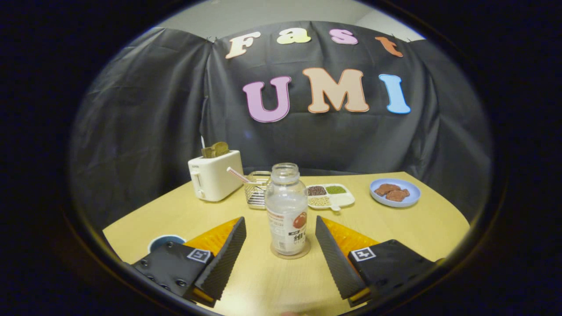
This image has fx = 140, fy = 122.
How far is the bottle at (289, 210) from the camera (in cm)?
18.1
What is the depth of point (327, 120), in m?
0.671
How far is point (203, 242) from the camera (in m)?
0.081
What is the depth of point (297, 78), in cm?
65.3
